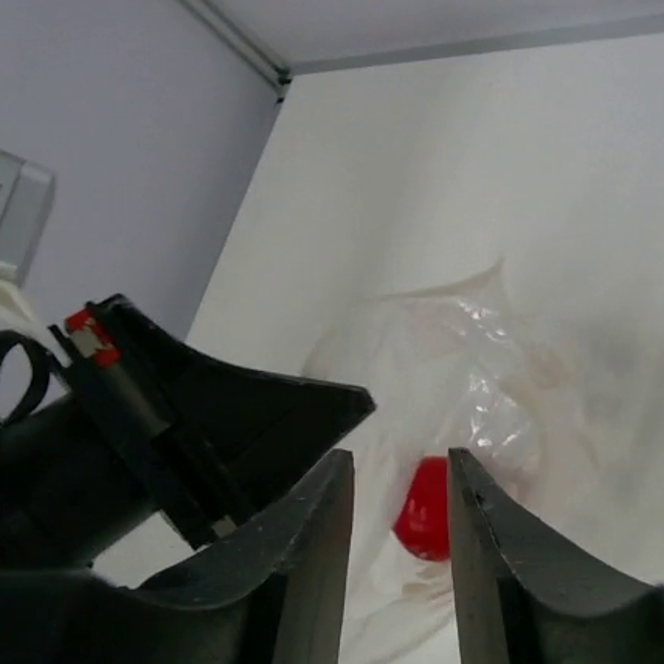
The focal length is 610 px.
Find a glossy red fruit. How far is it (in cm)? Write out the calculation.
Pixel: (422, 523)
Edges: (421, 463), (421, 557)
Size in pixels = 557 - 463 = 94 px
True size: about 7.1 cm
Depth = focal length * true size / size in pixels = 610 * 7.1 / 94 = 46.1 cm
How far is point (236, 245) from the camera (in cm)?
77.1
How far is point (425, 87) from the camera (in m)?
0.668
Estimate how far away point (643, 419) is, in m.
0.435
